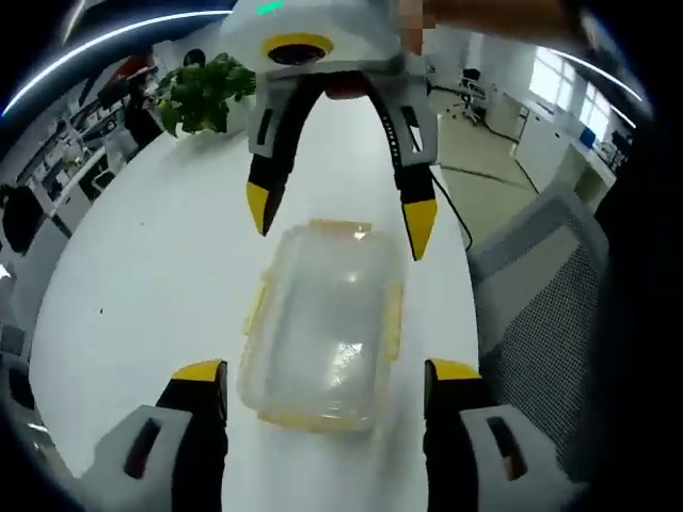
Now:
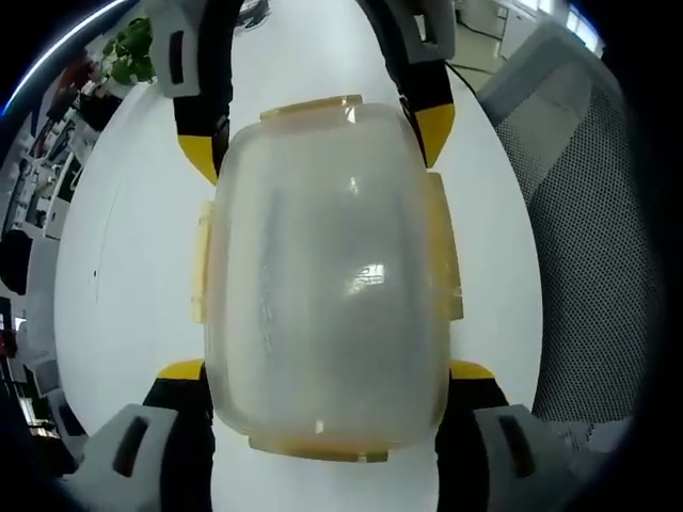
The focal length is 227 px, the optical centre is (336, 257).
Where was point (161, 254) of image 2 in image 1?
[174, 336]
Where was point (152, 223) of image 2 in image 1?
[168, 302]
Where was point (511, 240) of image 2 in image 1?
hidden
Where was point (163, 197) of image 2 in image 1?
[182, 285]
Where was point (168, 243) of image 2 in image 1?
[181, 330]
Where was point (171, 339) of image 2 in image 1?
hidden
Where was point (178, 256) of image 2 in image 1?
[190, 347]
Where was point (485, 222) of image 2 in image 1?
hidden
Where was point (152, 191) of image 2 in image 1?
[172, 270]
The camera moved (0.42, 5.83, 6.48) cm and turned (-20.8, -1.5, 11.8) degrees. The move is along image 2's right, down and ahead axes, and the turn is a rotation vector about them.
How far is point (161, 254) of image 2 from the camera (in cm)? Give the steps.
In image 1: (174, 336)
Lens distortion: too large to triangulate
Estimated depth ~ 19.5 cm
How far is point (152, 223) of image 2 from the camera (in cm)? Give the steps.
In image 1: (168, 302)
Lens distortion: too large to triangulate
Estimated depth ~ 21.0 cm
